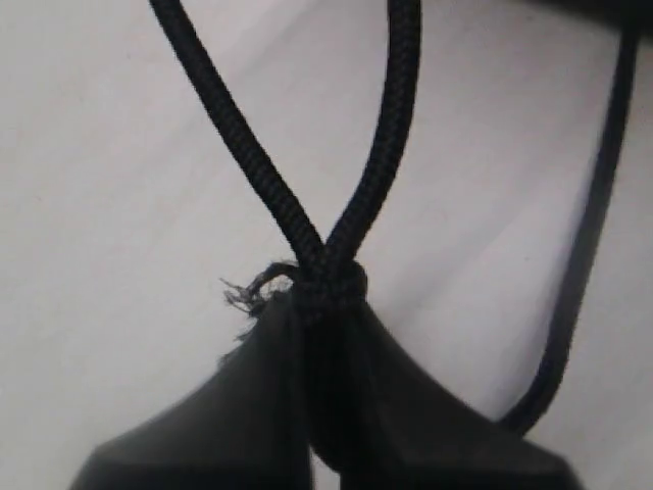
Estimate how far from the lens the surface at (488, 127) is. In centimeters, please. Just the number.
22.7
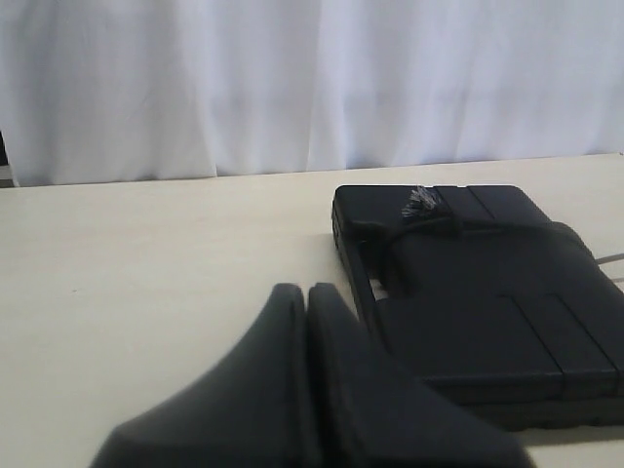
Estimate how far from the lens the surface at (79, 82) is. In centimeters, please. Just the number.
57.9
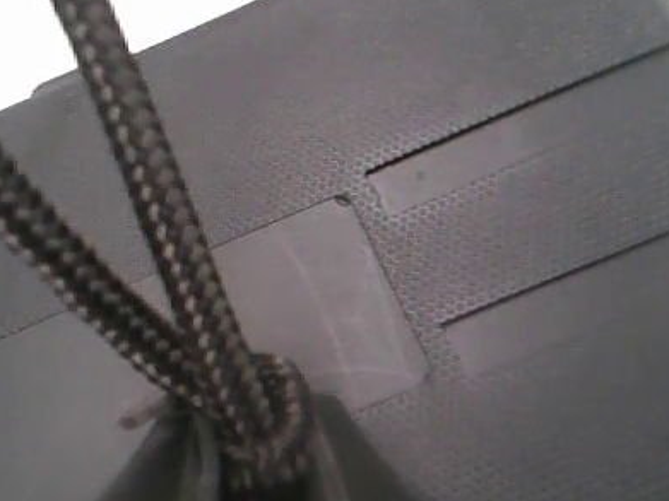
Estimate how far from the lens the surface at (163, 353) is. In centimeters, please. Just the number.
10.6
